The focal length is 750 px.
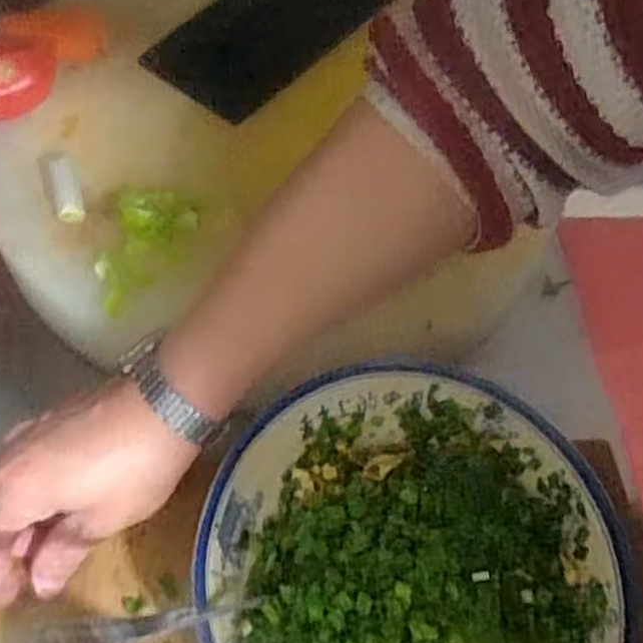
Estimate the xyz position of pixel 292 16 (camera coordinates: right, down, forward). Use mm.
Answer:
(-24, -262, 610)

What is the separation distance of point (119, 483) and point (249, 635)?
0.086 metres

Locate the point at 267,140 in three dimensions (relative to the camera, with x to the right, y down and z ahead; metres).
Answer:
(-0.038, -0.132, 0.525)

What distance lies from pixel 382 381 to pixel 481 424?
0.056 m

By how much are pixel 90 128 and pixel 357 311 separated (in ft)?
0.868

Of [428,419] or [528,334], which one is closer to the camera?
[428,419]

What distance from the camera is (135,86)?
520 mm

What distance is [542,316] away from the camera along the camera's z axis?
0.536 m

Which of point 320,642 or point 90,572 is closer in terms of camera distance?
point 320,642

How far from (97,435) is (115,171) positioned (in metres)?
0.230

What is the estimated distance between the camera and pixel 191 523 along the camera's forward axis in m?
0.409

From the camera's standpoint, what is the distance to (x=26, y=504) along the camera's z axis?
1.137 ft

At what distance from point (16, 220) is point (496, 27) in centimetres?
32.1

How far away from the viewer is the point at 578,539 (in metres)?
0.369

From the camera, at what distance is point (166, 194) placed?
0.458 metres

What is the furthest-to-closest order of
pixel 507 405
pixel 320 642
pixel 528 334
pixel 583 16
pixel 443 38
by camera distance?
pixel 528 334
pixel 507 405
pixel 320 642
pixel 443 38
pixel 583 16

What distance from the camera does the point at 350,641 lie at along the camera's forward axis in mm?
345

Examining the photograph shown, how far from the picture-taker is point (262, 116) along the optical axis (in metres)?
0.522

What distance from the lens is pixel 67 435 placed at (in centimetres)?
34.9

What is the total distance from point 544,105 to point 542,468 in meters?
0.186

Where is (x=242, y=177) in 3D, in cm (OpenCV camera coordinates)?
(-5.6, -10.5, 52.7)

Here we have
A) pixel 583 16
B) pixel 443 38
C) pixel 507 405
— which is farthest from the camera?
pixel 507 405

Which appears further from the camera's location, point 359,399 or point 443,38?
point 359,399
